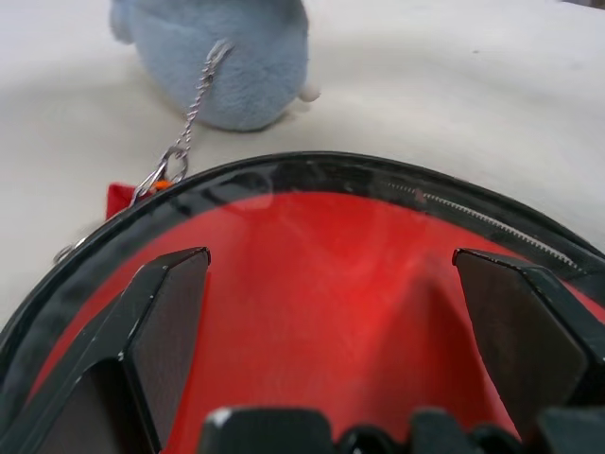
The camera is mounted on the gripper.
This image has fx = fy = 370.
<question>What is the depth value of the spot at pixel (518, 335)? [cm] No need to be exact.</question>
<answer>7 cm</answer>
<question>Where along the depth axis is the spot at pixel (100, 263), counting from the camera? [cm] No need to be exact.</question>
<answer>11 cm</answer>
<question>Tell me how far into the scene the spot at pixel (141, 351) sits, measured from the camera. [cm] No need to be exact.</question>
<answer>6 cm</answer>
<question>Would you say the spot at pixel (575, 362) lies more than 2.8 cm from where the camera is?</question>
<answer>Yes</answer>
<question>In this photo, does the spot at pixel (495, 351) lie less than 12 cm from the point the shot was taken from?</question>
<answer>Yes</answer>
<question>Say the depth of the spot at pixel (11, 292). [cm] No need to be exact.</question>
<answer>13 cm</answer>
